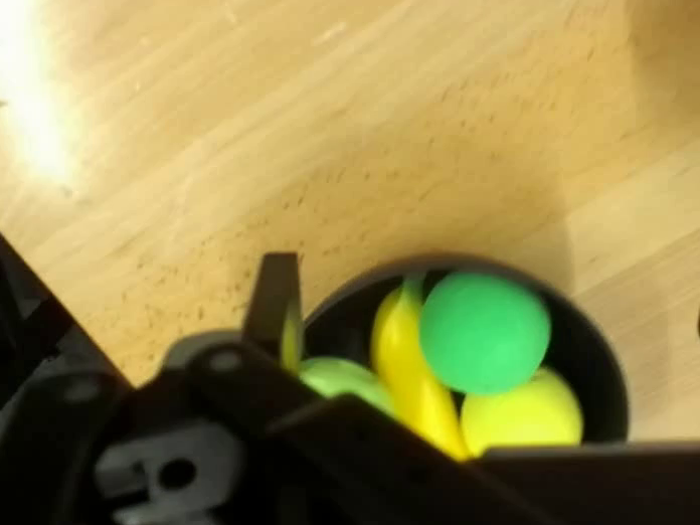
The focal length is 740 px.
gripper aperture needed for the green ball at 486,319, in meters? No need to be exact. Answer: around 0.06 meters
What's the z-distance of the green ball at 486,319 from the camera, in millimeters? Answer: around 313 millimeters
